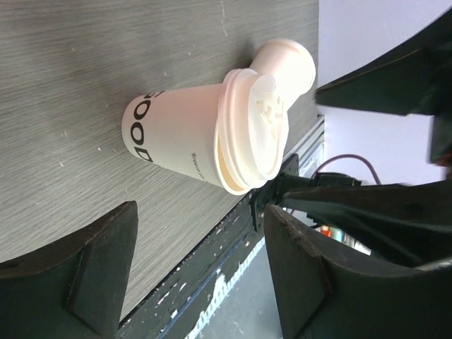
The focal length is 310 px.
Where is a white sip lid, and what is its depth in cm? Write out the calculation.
Location: (251, 116)
Endpoints: (252, 70), (252, 187)
Size in the image = 187 − 70 = 117 px
Real size ≈ 8.2 cm
Depth = focal length × real size / size in the image = 310 × 8.2 / 117 = 21.7 cm
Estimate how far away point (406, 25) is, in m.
0.60
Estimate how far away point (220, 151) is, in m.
0.20
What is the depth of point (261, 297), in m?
0.61
